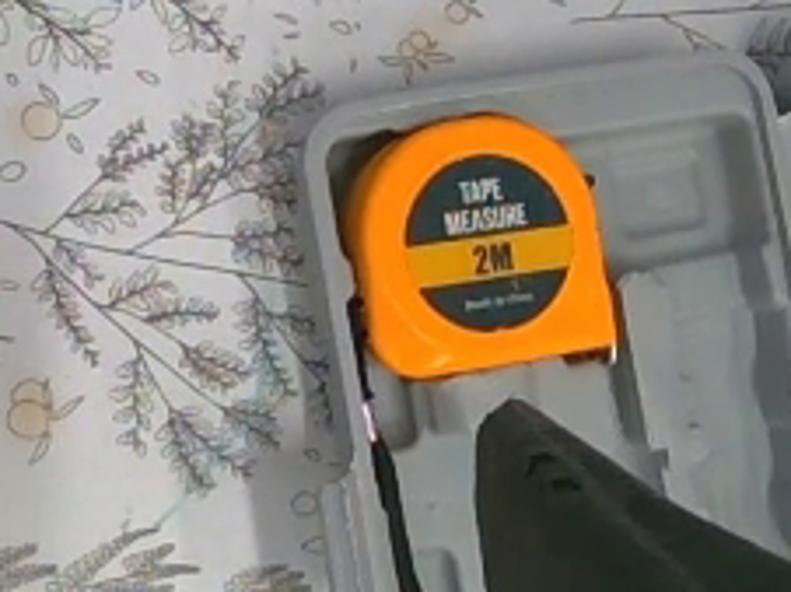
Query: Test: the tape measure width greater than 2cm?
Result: Yes.
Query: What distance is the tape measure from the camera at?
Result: About 31.0cm.
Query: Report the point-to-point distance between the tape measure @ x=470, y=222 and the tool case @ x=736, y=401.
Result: About 9.2cm.
